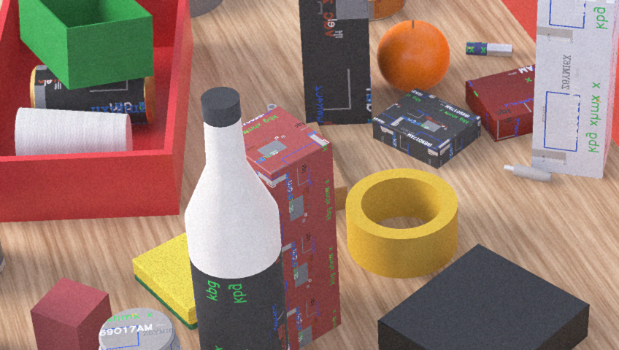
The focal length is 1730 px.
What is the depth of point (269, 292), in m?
1.412
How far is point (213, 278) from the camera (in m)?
1.393
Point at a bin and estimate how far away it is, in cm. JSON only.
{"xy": [89, 44], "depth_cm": 170.7}
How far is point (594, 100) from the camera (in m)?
1.649
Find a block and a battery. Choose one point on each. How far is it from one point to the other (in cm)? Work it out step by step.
Block: pixel (70, 316), depth ≈ 151.1 cm
Battery: pixel (489, 49), depth ≈ 187.2 cm
Offset in the image plane ≈ 47.9 cm
Depth offset = 187.2 - 151.1 = 36.1 cm
Straight-line distance = √(offset in the image plane² + depth offset²) = √(47.9² + 36.1²) = 60.0 cm
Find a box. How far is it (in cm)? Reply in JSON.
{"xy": [504, 102], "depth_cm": 176.5}
